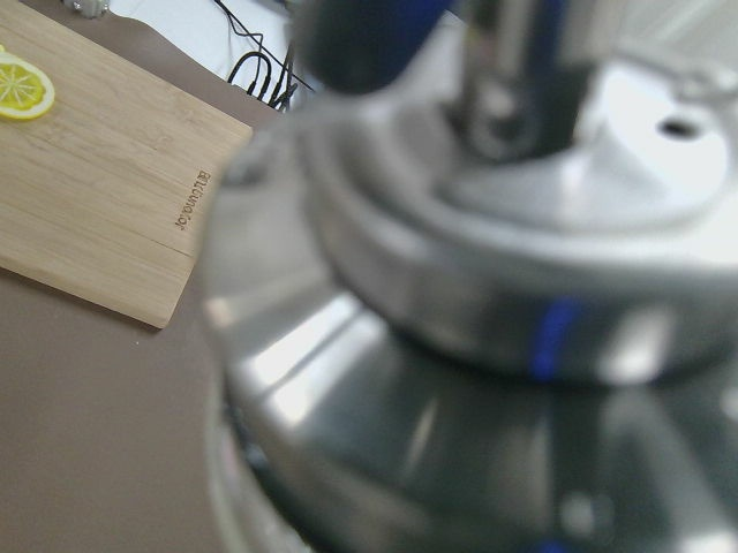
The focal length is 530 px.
Query: Is point column 125, row 239 nearer the camera than point column 334, row 59, or is it the reverse? Use a full sentence.
Result: Of the two, point column 125, row 239 and point column 334, row 59, the one nearest the camera is point column 334, row 59.
Query: What's the camera depth reading for point column 360, row 347? Use cm. Use a full sentence.
Result: The distance from the camera to point column 360, row 347 is 16.8 cm.
Query: For this image, determine the depth of point column 475, row 310. Use cm. Use a full sentence.
Result: Point column 475, row 310 appears at a camera distance of 18.2 cm.
Query: how far between point column 334, row 59 and point column 125, row 239
Use cm. Use a full sentence.
Result: From point column 334, row 59 to point column 125, row 239 it is 31.2 cm.
Query: Camera-to-point column 20, row 521 range? Use cm. Use a full sentence.
Result: Point column 20, row 521 lies at roughly 33.2 cm from the camera.
